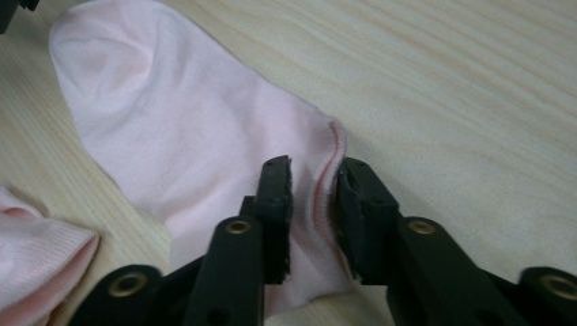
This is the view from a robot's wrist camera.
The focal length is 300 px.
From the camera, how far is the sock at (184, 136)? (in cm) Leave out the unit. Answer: 11.2
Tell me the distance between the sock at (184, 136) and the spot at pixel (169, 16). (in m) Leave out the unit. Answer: 0.072
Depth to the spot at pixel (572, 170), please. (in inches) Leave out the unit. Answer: 4.2
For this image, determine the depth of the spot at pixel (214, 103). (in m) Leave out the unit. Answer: 0.116
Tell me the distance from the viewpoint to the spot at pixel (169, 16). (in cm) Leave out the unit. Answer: 14.4
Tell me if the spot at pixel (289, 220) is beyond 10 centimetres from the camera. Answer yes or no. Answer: No.
